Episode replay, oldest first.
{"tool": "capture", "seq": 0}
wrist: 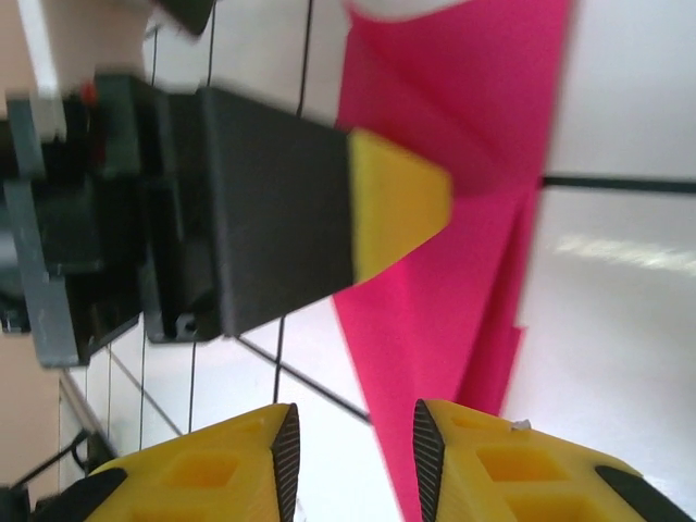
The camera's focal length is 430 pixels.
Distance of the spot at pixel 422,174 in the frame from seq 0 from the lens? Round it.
11 centimetres
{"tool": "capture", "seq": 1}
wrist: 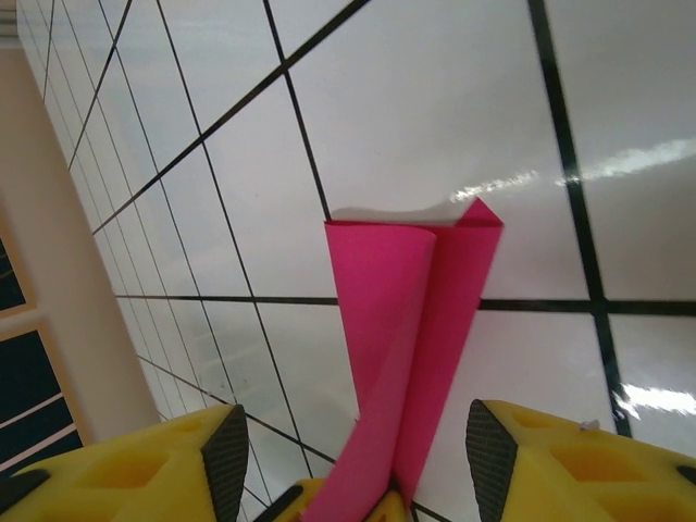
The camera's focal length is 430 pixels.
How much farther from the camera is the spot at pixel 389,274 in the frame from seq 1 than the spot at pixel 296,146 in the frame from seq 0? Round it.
6 centimetres
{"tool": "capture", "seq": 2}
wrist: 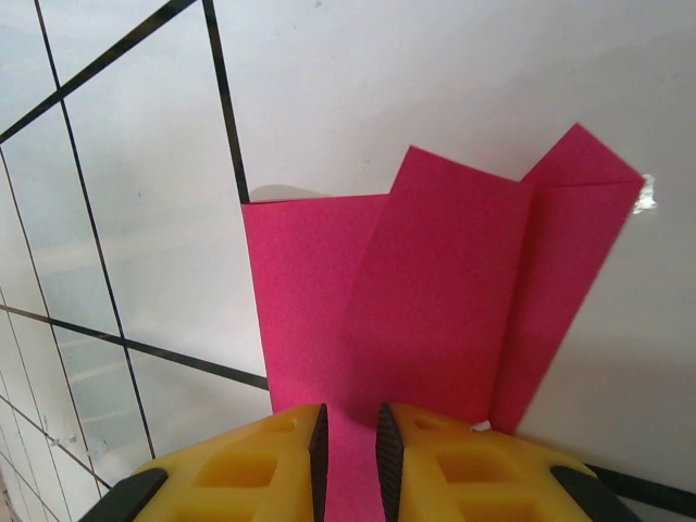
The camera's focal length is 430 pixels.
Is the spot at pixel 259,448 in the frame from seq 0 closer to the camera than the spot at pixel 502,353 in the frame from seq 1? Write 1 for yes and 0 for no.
1
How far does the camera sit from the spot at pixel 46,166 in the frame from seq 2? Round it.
19 centimetres
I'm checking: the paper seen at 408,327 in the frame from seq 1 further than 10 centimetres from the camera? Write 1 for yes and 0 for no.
1
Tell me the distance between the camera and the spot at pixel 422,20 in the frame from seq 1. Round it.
12 centimetres
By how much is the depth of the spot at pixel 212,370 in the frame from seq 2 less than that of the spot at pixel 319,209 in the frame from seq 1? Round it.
5 centimetres
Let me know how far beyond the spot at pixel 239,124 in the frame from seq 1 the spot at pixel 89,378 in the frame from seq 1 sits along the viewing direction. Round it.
47 centimetres
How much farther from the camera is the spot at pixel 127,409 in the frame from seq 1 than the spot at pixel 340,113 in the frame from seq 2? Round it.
63 centimetres
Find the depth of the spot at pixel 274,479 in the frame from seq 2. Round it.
6 centimetres
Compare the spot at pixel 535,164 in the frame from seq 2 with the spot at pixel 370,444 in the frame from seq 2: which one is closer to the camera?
The spot at pixel 535,164 in the frame from seq 2
